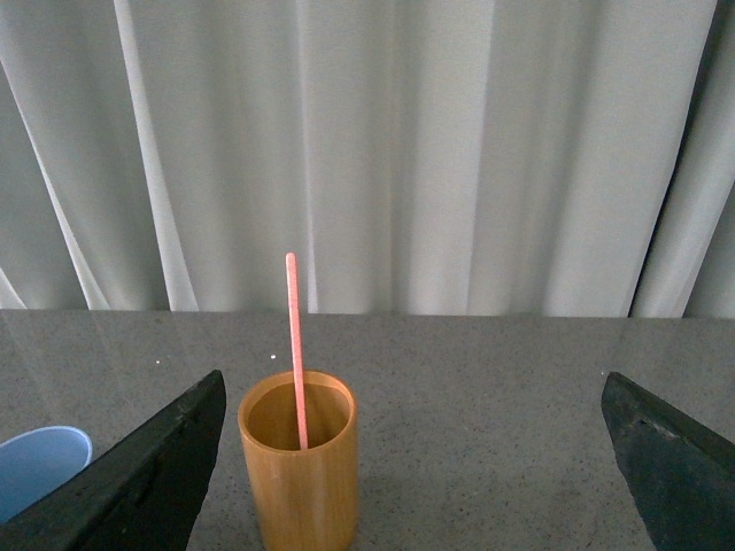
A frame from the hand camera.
> Give me the direct distance from the blue cup at (35, 460) to point (534, 56). [centimetres]
approx. 57.5 centimetres
> Am I right that the holder at (296, 483) is closer to the camera than point (550, 240), or not? True or false?
true
> Estimate depth: the blue cup at (35, 460). [centimetres]
approx. 32.4 centimetres
> what is distance between the holder at (296, 483) and point (570, 343)
[centimetres]
approx. 42.8 centimetres
> Do you think point (570, 343) or point (384, 62) is closer to the camera?
point (384, 62)
> Camera-to-point (461, 40) range, in centimetres?
approx. 46.6 centimetres
> Let me check the distance from point (461, 40) to point (64, 86). [centimetres]
approx. 43.6 centimetres
> Is point (339, 74) less than 80 centimetres from the camera? True or false?
true
